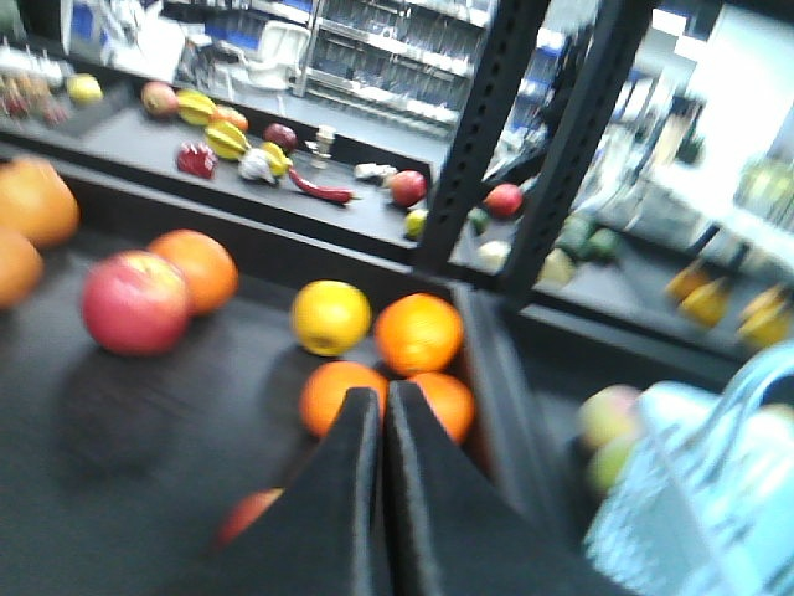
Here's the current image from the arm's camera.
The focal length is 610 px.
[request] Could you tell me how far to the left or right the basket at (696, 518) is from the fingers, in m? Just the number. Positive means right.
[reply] +0.194
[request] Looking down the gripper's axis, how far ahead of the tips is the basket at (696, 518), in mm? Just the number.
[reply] 191
